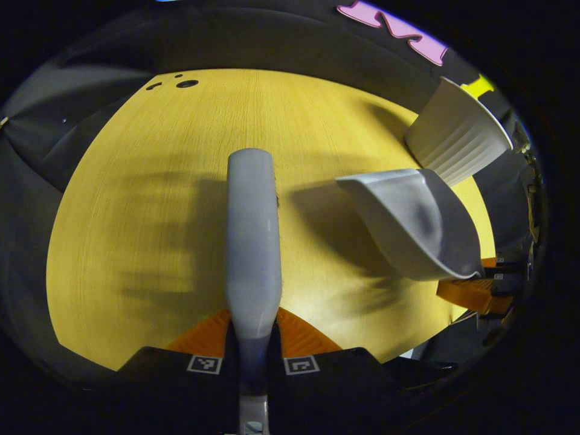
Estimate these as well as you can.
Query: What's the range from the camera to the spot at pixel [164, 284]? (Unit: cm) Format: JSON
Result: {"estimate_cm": 15.2}
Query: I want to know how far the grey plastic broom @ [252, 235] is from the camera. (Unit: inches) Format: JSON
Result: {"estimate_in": 4.4}
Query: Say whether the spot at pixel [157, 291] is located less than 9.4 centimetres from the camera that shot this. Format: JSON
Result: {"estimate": false}
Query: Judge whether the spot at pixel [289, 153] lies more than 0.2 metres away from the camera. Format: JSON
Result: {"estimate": true}
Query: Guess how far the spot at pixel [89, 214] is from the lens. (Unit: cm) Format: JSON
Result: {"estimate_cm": 14.9}
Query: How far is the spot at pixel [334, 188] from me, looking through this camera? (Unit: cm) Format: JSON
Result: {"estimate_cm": 25.7}
